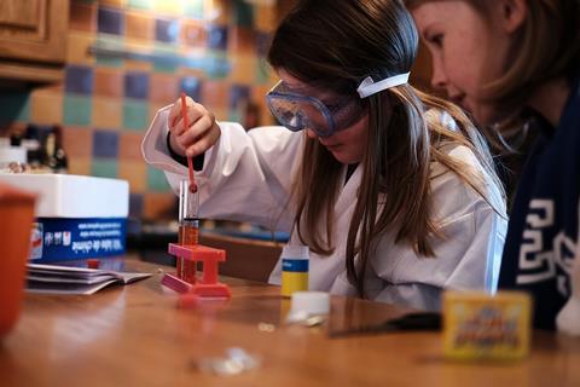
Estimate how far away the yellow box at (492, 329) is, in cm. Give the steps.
Opposite edges: (442, 325), (531, 325)
True size ≈ 8.5 cm
Apparent size = 531 - 442 = 89 px
Focal length ≈ 800 px
Depth = focal length * true size / apparent size = 800 * 8.5 / 89 = 76.4 cm
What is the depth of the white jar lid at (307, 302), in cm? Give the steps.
Opposite edges: (290, 302), (329, 304)
True size ≈ 4.8 cm
Apparent size = sqrt((329 - 290)^2 + (304 - 302)^2) = 39 px
Depth = focal length * true size / apparent size = 800 * 4.8 / 39 = 98.5 cm
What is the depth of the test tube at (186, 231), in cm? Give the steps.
Opposite edges: (188, 182), (184, 281)
True size ≈ 16.2 cm
Apparent size = sqrt((188 - 184)^2 + (281 - 182)^2) = 99 px
Depth = focal length * true size / apparent size = 800 * 16.2 / 99 = 130.9 cm
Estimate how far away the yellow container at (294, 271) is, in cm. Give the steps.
Opposite edges: (291, 245), (290, 296)
True size ≈ 7.7 cm
Apparent size = sqrt((291 - 290)^2 + (296 - 245)^2) = 51 px
Depth = focal length * true size / apparent size = 800 * 7.7 / 51 = 120.8 cm
